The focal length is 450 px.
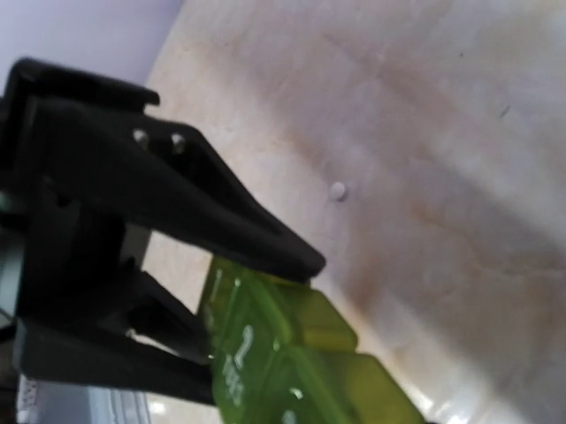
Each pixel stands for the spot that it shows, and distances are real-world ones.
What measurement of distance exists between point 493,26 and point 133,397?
0.365m

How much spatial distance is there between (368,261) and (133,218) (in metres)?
0.104

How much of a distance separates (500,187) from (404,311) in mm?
56

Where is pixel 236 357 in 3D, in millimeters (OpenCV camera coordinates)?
(-11, 37, 112)

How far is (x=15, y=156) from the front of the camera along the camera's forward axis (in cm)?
11.9

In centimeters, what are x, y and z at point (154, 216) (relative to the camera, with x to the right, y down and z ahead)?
(-3.2, 0.1, 11.4)

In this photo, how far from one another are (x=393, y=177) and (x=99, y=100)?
4.62 inches

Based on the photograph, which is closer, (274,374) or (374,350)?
(274,374)

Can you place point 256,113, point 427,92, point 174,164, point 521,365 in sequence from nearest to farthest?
point 521,365 < point 174,164 < point 427,92 < point 256,113

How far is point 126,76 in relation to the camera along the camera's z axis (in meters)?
0.646

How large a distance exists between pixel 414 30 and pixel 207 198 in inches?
5.44

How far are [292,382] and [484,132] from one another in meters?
0.114

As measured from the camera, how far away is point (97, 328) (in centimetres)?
13.5

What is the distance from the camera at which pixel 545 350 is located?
115mm

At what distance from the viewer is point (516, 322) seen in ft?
0.408

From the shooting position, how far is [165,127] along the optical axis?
0.474 feet

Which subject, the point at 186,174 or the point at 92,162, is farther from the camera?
the point at 186,174

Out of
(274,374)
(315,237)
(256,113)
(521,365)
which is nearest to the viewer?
(274,374)

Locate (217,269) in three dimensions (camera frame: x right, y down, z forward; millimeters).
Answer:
(-18, 17, 134)

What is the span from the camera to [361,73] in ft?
0.725

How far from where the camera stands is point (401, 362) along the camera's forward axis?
15.5 centimetres

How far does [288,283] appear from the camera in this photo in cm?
11.9

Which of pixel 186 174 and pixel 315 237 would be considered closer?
pixel 186 174
